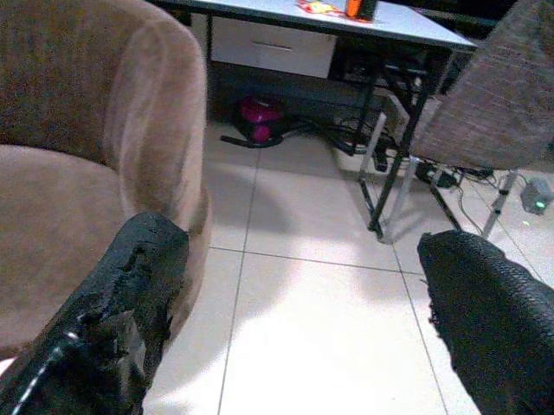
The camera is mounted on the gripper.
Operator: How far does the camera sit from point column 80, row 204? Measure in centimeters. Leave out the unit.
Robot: 69.0
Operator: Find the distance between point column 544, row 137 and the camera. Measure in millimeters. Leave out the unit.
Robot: 992
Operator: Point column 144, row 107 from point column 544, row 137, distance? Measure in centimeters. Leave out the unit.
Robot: 107.0
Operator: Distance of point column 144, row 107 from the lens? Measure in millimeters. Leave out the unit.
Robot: 590
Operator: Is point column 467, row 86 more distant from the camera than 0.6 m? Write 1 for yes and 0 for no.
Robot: 1
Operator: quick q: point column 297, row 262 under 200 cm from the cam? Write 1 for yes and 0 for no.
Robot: 1
